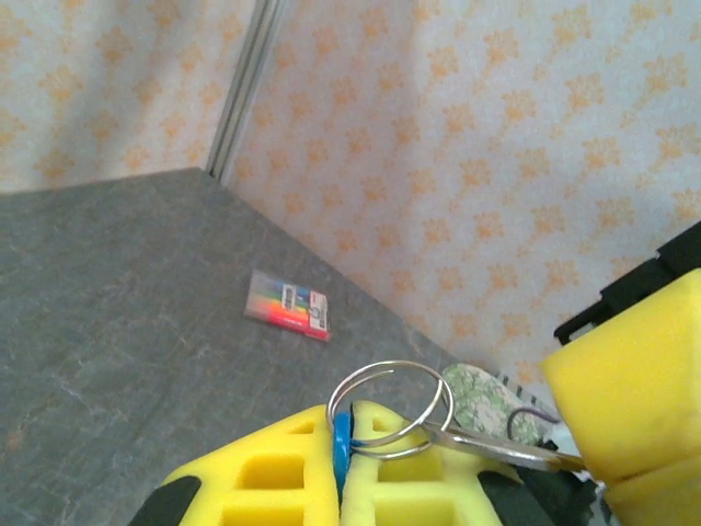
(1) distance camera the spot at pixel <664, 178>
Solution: That's 614 millimetres.
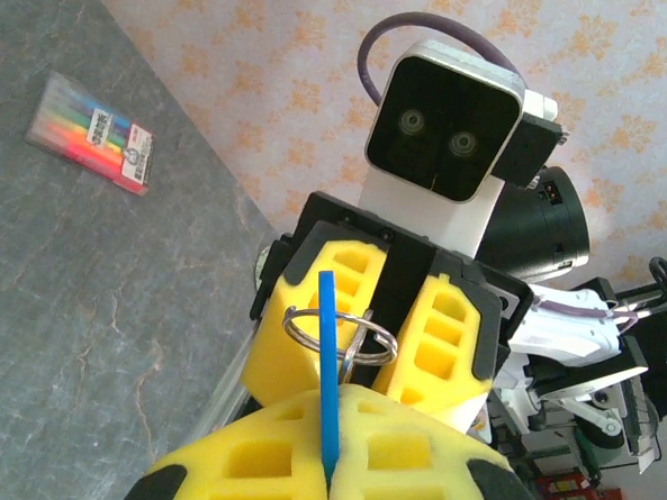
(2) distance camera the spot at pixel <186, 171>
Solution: That's 634 millimetres.
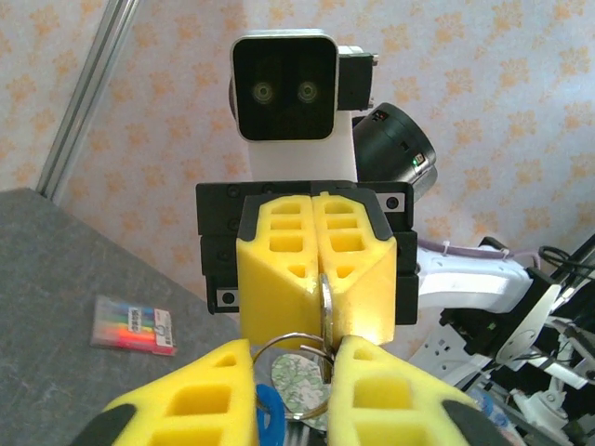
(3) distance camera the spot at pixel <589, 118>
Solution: That's 662 millimetres.
